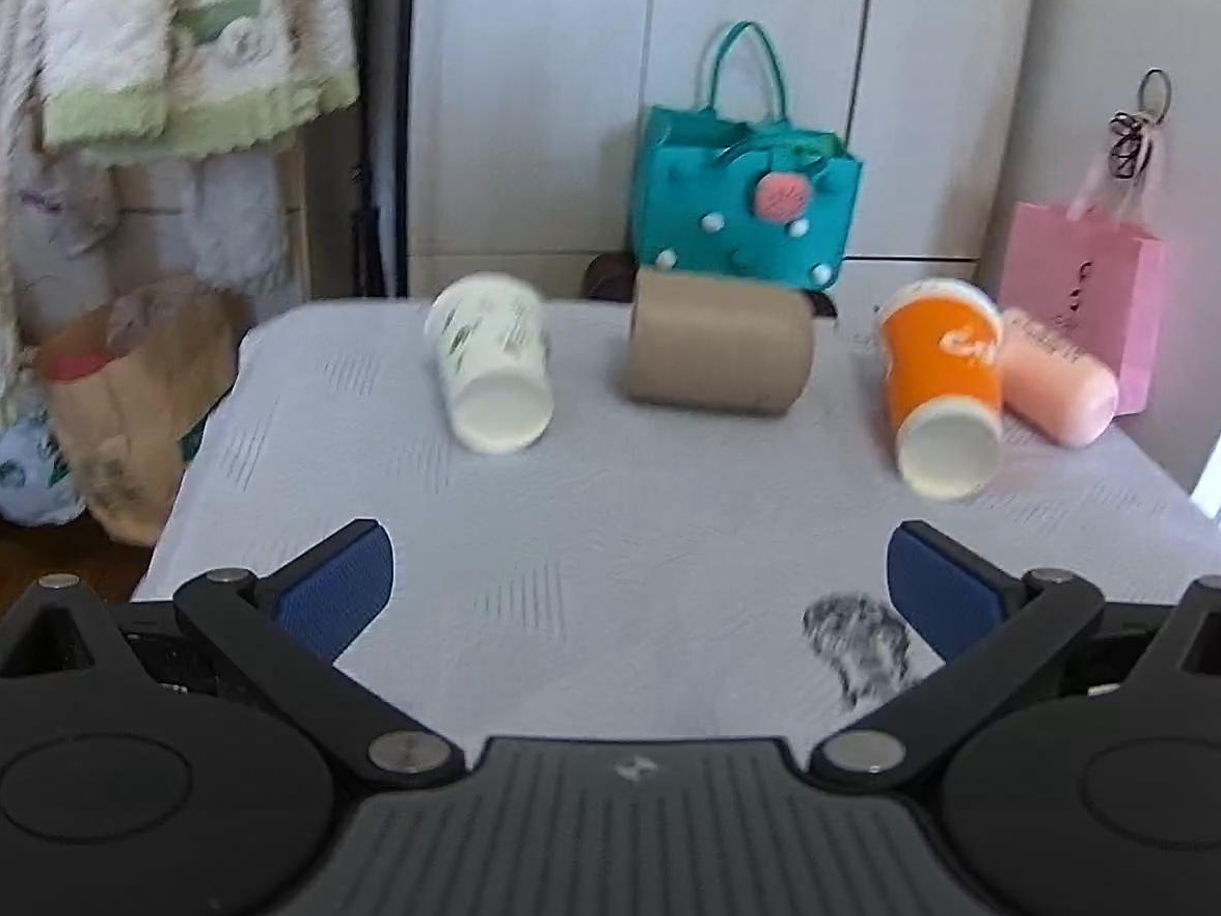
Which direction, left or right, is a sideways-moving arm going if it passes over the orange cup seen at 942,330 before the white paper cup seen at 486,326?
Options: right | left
left
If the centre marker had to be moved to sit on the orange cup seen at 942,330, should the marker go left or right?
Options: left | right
right
